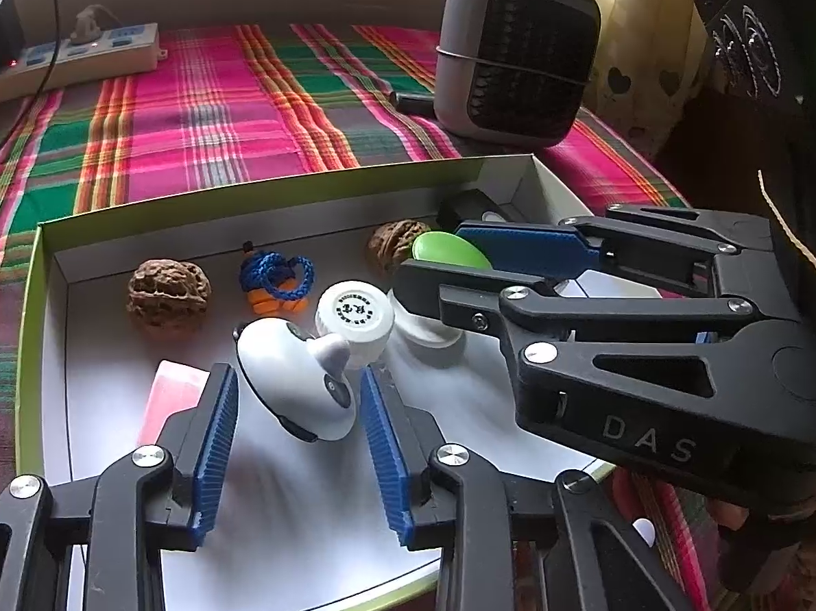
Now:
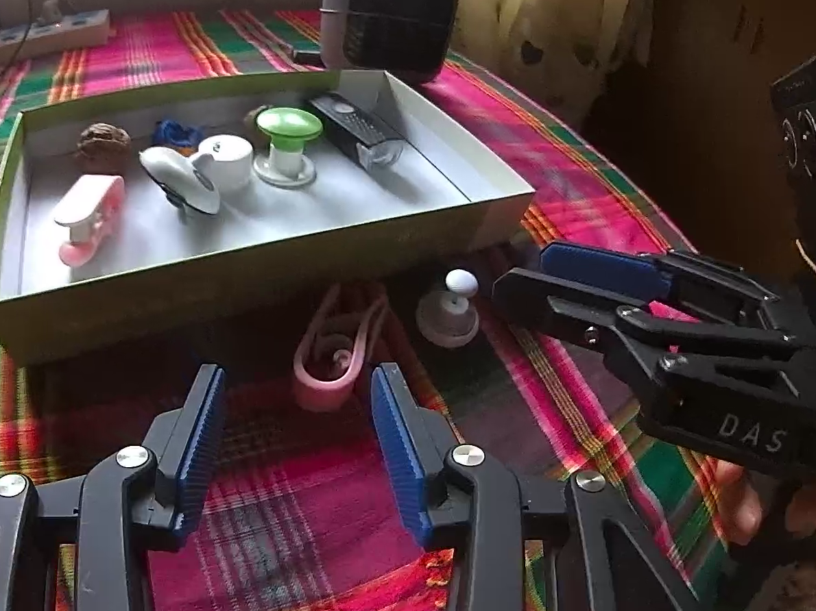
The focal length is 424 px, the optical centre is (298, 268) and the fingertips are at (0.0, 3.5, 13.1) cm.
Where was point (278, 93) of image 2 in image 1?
[406, 191]
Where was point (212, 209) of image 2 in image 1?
[348, 430]
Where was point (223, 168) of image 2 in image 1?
[360, 352]
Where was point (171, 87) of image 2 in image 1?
[261, 186]
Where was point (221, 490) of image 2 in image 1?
out of view
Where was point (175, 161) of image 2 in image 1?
[292, 360]
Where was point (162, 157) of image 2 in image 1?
[273, 351]
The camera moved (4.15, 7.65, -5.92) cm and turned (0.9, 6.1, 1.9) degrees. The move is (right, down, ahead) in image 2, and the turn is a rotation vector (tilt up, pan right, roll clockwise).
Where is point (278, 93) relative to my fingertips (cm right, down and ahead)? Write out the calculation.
Match in image 1: (406, 191)
Lens distortion: too large to triangulate
Depth ~ 25.1 cm
Right of the camera ~ -1.3 cm
Down from the camera ~ -11.0 cm
Offset = (right, down, depth) - fingertips = (-1.3, -11.0, 25.1) - (0.0, 3.5, 13.1) = (-1.3, -14.5, 12.0) cm
Would the fingertips close on that exact spot? no
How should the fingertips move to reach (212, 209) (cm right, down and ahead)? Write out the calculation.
Match in image 1: (348, 430)
Lens distortion: small
Corrected for the turn = (348, 430) rotated by (-0.9, -6.1, -1.9) degrees = (308, 435)
Shift in y = 435 - 209 = 226 px
Pixels from centre = 435 - 268 = 167 px
Depth = (focal length * move down - pixels from centre * move ahead) / shift = (424 * 7.65 - 167 * (-5.92)) / 226 = (3243.6 - (-988.64)) / 226 = 4232.24 / 226 = 18.7 cm
Right of the camera = (x - centre x) * depth / focal length = (212 - 298) * 18.7 / 424 = -3.8 cm
Down from the camera = (y - centre y) * depth / focal length = (209 - 268) * 18.7 / 424 = -2.6 cm
Offset = (right, down, depth) - fingertips = (-3.8, -2.6, 18.7) - (0.0, 3.5, 13.1) = (-3.8, -6.1, 5.6) cm
Would the fingertips close on that exact spot? no
